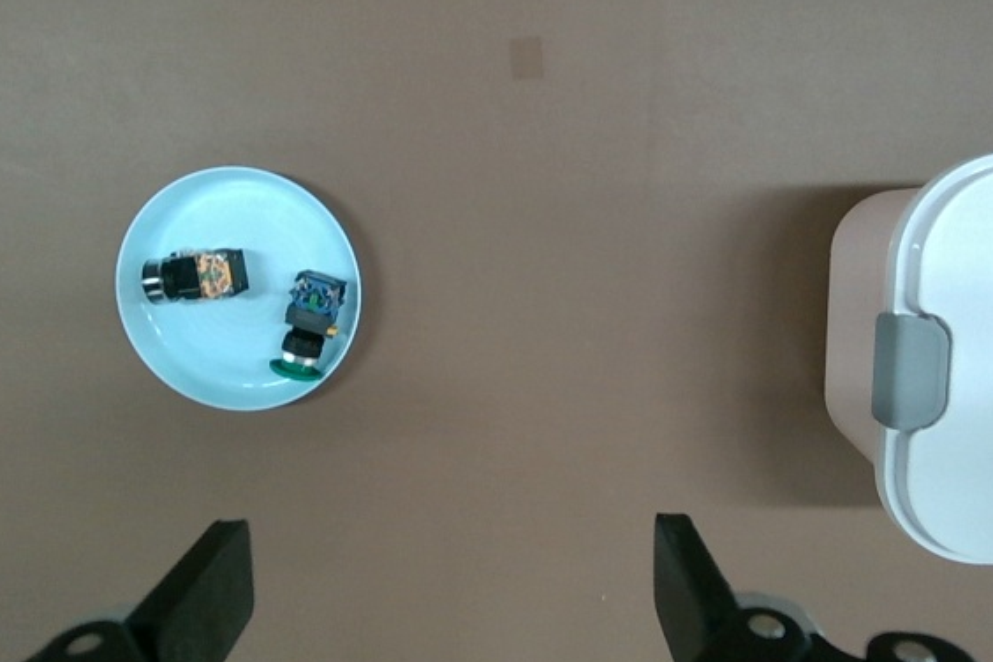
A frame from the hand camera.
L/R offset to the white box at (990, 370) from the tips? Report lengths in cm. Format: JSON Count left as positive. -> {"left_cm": -27.9}
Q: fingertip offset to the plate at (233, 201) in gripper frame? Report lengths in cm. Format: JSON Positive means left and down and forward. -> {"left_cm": 19.2, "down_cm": -8.4, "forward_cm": 35.9}
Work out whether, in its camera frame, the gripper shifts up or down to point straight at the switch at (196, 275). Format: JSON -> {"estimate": "up"}
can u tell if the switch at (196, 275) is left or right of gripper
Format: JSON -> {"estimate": "left"}
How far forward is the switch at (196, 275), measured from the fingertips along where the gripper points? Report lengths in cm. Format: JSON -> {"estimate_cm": 33.8}
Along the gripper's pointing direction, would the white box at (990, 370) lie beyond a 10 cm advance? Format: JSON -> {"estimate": true}
